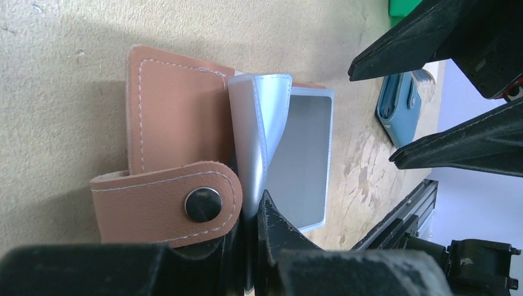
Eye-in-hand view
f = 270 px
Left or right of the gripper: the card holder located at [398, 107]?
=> Right
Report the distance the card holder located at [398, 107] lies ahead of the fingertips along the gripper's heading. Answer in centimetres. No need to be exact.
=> Approximately 16 cm
